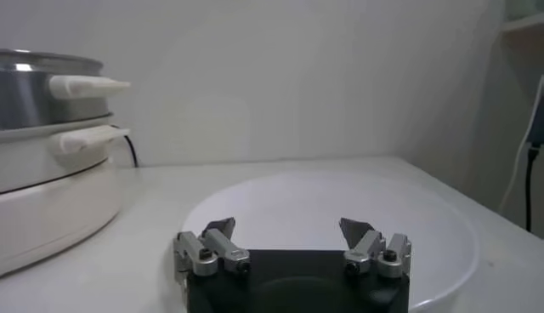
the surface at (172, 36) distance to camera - 61 cm.
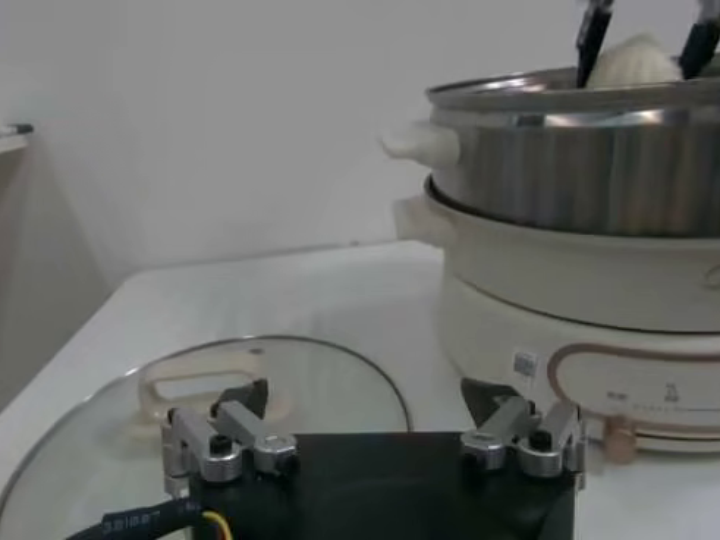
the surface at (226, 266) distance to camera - 68 cm.
